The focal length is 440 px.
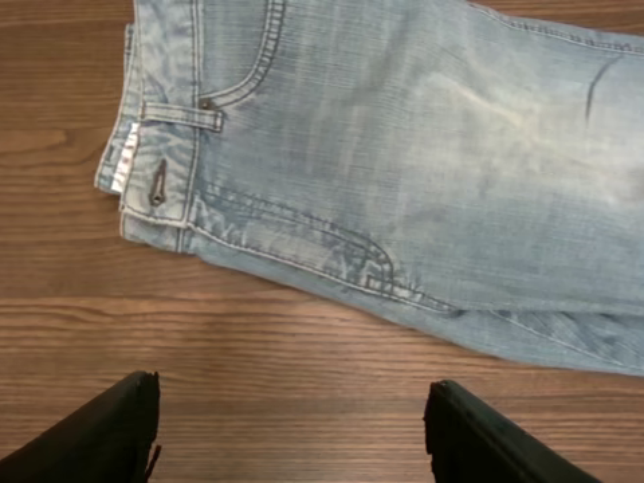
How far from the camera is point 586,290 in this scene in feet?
0.943

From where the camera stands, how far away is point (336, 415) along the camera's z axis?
293 mm

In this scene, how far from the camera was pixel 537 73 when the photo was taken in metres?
0.325

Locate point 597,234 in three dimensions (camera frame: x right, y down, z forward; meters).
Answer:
(0.180, -0.005, 0.294)

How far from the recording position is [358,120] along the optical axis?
281 millimetres

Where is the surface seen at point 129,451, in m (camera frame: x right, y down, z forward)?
(-0.037, 0.040, 0.080)

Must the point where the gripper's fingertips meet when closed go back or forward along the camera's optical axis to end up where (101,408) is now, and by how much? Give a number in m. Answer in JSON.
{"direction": "back", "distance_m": 0.023}

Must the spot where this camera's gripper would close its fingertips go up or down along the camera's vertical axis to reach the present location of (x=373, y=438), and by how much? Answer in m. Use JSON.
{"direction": "down", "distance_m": 0.097}

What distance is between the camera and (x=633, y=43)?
0.348 metres

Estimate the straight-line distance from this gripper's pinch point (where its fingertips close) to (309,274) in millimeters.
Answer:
181

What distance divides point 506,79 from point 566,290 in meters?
0.151

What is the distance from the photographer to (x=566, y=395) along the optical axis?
1.005 ft

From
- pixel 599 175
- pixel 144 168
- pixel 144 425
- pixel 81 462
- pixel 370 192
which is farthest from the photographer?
pixel 599 175

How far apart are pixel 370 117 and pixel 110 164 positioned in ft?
0.550

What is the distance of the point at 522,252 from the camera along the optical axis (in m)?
0.286

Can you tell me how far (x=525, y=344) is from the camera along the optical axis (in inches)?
11.26

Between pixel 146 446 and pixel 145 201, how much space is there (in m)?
0.190

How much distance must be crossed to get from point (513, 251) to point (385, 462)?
16.2 cm

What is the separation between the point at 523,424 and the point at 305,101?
262 millimetres

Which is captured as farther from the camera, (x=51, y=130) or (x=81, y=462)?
(x=51, y=130)

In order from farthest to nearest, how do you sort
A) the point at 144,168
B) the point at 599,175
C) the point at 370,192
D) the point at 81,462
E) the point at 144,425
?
the point at 599,175
the point at 370,192
the point at 144,168
the point at 144,425
the point at 81,462

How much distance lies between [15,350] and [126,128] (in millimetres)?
170

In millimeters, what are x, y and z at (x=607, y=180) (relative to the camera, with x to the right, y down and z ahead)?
(194, -42, 306)

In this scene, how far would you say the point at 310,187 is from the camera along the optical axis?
0.283m

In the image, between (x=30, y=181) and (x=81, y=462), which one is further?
(x=30, y=181)

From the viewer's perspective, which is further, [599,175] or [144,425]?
[599,175]

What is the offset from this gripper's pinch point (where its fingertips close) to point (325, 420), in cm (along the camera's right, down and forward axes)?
(0.8, 8.6, 19.7)
